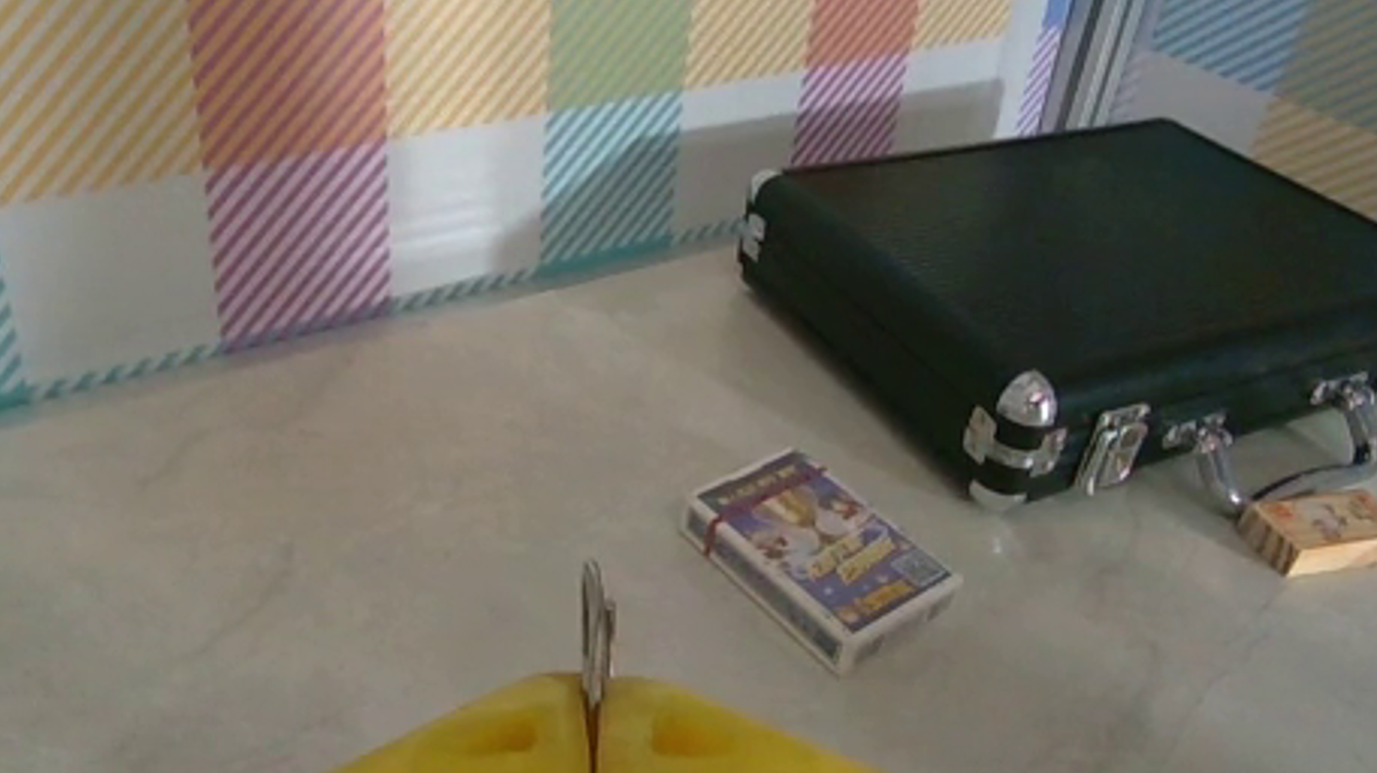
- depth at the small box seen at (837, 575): 42.1 cm.
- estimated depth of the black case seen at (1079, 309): 49.8 cm.
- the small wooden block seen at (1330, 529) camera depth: 46.8 cm.
